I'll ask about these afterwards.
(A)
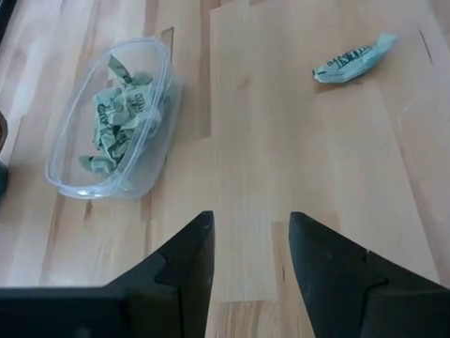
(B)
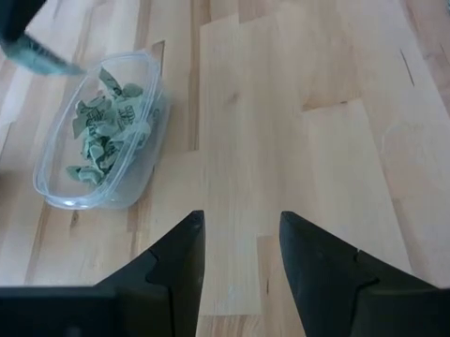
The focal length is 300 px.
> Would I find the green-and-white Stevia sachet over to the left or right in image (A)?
right
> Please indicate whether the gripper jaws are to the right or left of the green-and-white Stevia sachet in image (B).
right
